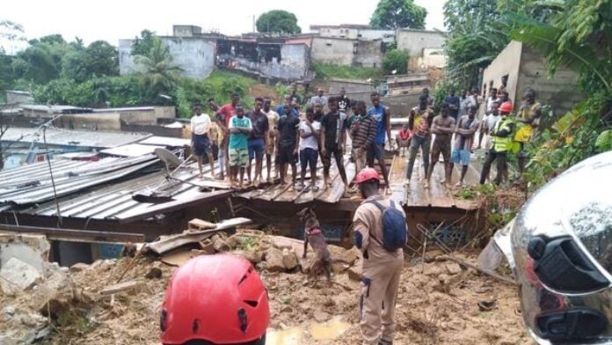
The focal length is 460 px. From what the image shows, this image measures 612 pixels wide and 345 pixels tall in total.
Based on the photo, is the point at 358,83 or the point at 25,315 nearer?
the point at 25,315

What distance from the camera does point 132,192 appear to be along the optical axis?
9.97m

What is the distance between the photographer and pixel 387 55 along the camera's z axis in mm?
37625

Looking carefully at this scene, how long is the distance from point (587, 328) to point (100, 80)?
3633 cm

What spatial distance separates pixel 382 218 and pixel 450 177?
5.35 meters

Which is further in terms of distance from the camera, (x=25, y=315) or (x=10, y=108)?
(x=10, y=108)

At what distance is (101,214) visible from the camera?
8359 millimetres

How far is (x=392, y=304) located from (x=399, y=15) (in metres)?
49.2

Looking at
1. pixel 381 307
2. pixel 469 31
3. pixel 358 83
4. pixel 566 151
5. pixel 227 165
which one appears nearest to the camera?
pixel 381 307

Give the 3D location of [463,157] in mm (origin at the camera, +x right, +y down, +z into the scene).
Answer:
(3057, -298, 8836)

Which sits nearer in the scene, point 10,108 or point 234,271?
point 234,271

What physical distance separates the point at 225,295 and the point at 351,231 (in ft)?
23.5

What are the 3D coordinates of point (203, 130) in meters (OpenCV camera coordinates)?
(-2.13, -0.87, 9.50)

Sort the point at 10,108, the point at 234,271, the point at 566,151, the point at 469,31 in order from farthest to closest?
the point at 10,108 → the point at 469,31 → the point at 566,151 → the point at 234,271

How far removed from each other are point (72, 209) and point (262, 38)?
32.9 metres

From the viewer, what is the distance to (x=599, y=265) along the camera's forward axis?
53.9 inches

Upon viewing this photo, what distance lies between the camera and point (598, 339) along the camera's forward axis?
143 centimetres

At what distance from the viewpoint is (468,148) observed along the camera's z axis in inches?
346

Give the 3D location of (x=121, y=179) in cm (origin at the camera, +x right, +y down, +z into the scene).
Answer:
(-454, 16, 1125)

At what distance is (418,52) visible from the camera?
38.3 metres

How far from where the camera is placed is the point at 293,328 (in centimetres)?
523

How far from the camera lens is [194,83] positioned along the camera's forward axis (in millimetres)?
33750

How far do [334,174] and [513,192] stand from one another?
162 inches
